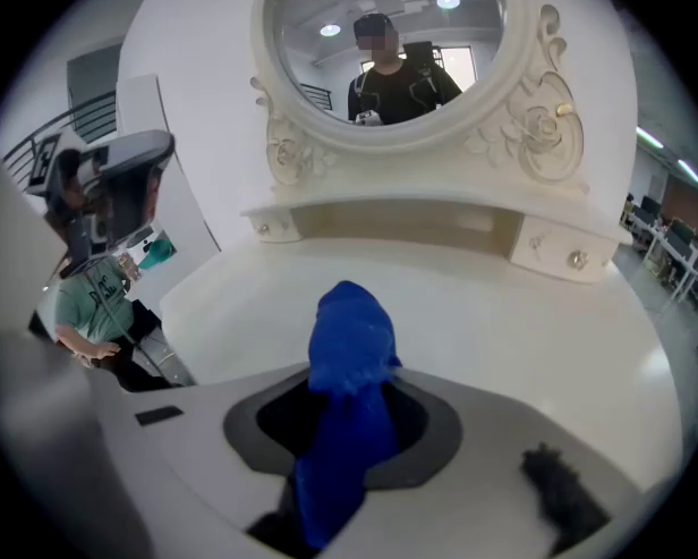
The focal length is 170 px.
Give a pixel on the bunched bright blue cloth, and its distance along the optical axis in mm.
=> 349,360, 80 mm
